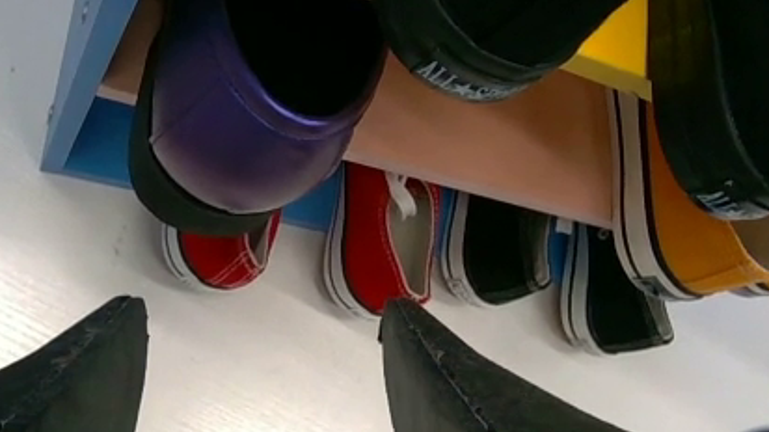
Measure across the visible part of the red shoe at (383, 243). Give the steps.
Actual span: about 7.0 cm
Opposite edges: (329, 236), (432, 250)
Span in the image = sqrt((432 - 329)^2 + (250 - 236)^2) = 104 px
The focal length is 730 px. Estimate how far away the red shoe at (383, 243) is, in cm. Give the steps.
Distance = focal length * actual span / span in the image = 730 * 7.0 / 104 = 49.1 cm
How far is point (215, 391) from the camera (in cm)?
45.8
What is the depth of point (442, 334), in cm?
11.6
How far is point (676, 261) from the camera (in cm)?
39.8
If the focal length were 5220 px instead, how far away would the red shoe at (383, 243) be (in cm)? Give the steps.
Distance = focal length * actual span / span in the image = 5220 * 7.0 / 104 = 351.3 cm
